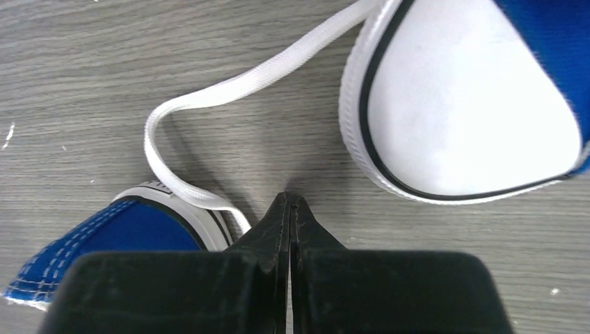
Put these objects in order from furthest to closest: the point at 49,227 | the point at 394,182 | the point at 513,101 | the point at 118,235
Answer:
the point at 49,227, the point at 118,235, the point at 394,182, the point at 513,101

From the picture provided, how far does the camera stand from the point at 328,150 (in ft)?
0.455

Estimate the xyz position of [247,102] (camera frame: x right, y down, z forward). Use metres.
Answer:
(-0.023, -0.030, 0.140)

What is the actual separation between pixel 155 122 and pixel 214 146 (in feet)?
0.105

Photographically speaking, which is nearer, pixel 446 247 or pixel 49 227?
pixel 446 247

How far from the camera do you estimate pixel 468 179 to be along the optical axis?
9.1cm

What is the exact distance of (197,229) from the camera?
0.144m

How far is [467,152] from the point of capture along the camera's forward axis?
0.087 meters

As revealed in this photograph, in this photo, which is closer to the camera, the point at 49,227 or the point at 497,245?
the point at 497,245

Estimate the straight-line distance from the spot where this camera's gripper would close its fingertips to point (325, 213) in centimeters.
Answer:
1.8

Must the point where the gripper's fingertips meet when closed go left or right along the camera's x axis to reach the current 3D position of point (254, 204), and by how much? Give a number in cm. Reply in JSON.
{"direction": "left", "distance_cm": 1.9}

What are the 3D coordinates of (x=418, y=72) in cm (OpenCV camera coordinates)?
(3.3, -2.6, 8.2)

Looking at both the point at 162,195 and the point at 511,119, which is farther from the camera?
the point at 162,195

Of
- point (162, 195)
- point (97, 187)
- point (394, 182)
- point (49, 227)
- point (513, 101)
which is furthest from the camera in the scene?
point (49, 227)

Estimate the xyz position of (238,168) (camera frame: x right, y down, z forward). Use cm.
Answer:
(-3.0, 0.0, 15.4)

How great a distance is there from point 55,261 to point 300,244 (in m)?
0.098

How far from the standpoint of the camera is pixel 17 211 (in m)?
0.209

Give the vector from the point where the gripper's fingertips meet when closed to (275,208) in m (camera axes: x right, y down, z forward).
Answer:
(-0.006, -0.001, -0.028)

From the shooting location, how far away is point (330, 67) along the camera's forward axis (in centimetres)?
12.5

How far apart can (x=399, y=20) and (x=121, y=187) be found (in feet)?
0.562

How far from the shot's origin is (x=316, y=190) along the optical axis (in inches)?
5.80

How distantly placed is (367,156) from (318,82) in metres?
0.047

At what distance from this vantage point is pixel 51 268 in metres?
0.111

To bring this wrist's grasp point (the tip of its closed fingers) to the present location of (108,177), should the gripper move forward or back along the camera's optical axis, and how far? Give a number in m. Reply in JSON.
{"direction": "forward", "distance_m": 0.028}

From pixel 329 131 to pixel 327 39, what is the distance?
39mm

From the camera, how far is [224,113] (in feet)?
0.474

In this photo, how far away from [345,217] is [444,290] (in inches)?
4.64
